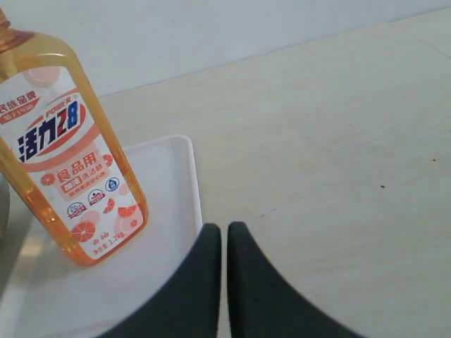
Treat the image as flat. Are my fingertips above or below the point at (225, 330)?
Above

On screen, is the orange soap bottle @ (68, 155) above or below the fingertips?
Above

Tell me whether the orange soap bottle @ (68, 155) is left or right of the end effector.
Left

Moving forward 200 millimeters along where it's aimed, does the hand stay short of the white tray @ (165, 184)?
Yes

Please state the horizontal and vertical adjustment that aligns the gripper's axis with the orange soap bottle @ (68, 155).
127 millimeters to the left, then 30 millimeters down

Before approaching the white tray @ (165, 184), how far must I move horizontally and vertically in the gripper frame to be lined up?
68 millimeters to the left, then 112 millimeters down

